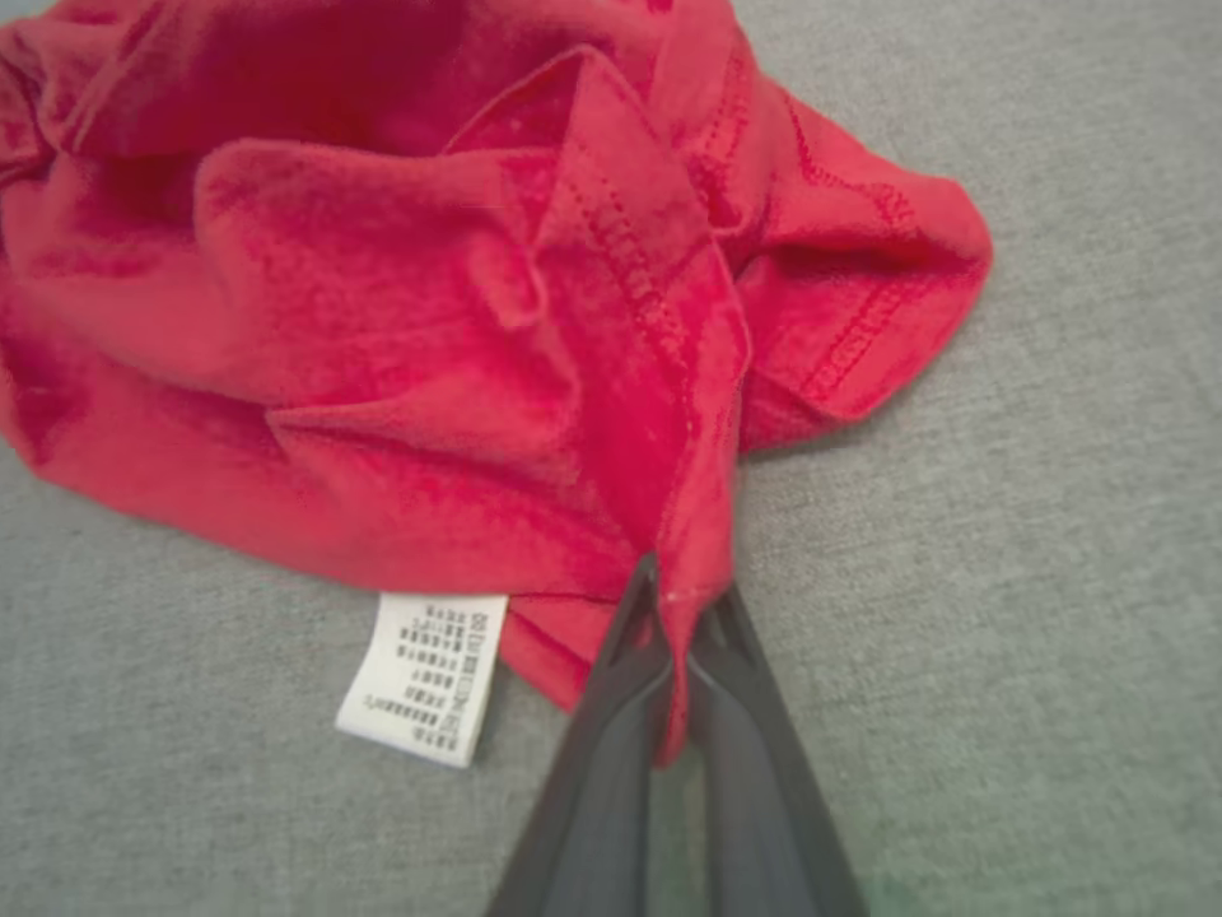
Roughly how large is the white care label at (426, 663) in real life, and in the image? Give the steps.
Physical size ~ 2.4 cm
Edge pixels: (401, 750), (446, 596)
Size in pixels = sqrt((446 - 401)**2 + (750 - 596)**2) = 160 px
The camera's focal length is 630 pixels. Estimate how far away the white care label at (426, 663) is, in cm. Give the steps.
Depth = focal length * physical size / size in pixels = 630 * 2.4 / 160 = 9.4 cm
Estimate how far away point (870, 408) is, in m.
0.102
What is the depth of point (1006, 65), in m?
0.141
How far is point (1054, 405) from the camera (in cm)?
10.1
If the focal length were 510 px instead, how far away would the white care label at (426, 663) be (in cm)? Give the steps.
Depth = focal length * physical size / size in pixels = 510 * 2.4 / 160 = 7.7 cm
